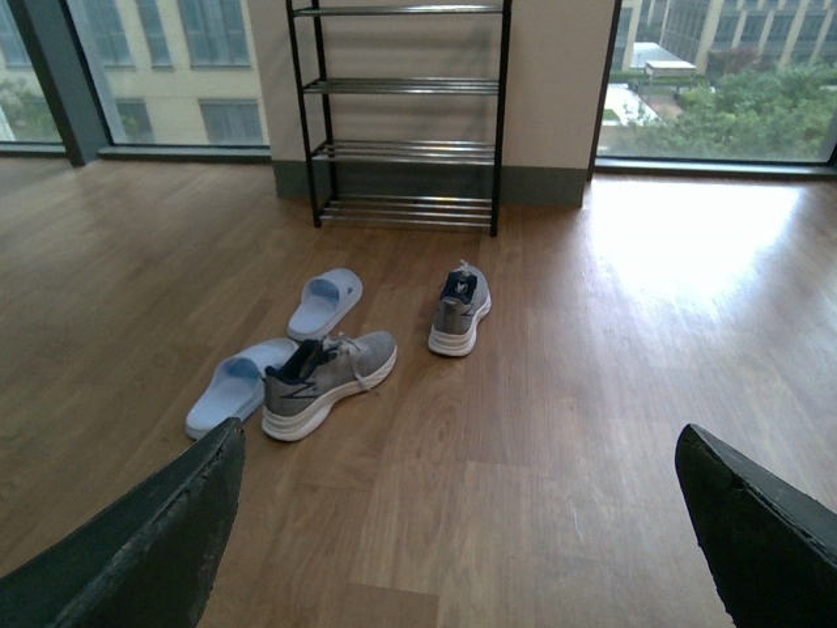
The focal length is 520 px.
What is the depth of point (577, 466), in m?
0.75
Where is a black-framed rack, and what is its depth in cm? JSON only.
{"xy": [442, 209], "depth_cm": 161.4}
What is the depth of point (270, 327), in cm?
107.6
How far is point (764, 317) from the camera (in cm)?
108.3
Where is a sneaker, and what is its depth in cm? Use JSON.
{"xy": [330, 369], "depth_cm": 84.4}
